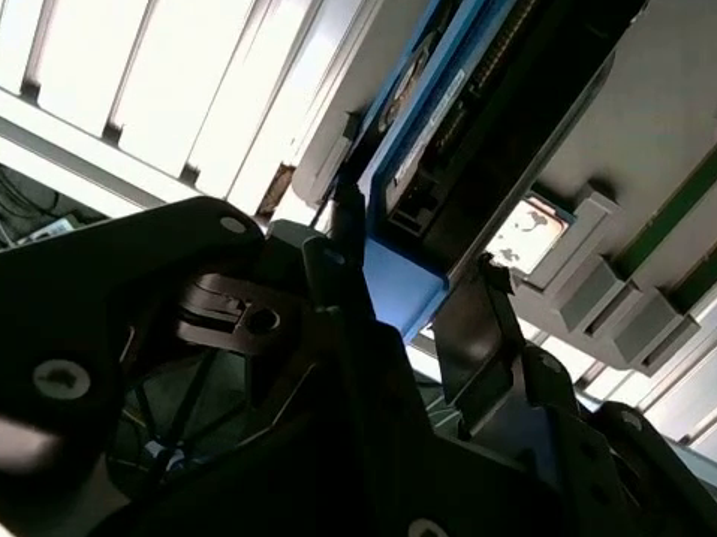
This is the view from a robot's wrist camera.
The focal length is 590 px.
pixel (36, 75) z-depth:
10.6 inches.
viewer distance to pixel (181, 307):
4.0 inches.
pixel (695, 395) z distance from camera:
12.9 inches.
